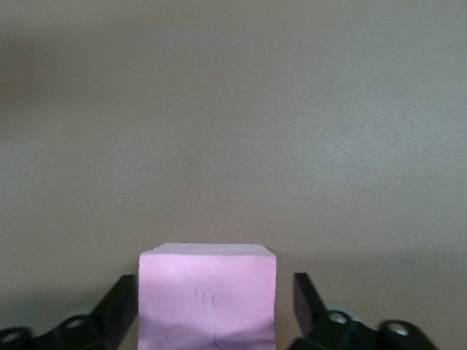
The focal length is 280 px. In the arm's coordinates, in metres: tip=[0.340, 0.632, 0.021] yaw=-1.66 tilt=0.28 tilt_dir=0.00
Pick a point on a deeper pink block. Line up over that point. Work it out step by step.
Deeper pink block: at (208, 294)
Going straight down, the gripper lands at: (216, 278)
Gap right in the image: about 0.000 m
Gap up in the image: about 0.000 m
Image right, in the arm's axes = (cos(yaw), sin(yaw)) = (cos(-1.66), sin(-1.66)) = (-0.089, -0.996)
Image up, in the arm's axes = (-sin(yaw), cos(yaw)) = (0.996, -0.089)
Move = gap right * image right + gap up * image up = 0.000 * (-0.089, -0.996) + 0.000 * (0.996, -0.089) = (0.000, 0.000) m
Target = tip + move = (0.340, 0.632) + (0.000, 0.000) = (0.340, 0.632) m
Distance to move = sqrt(0.000^2 + 0.000^2) = 0.000 m
Lined up before the move (within 0.02 m)? 0.000 < 0.02, so yes
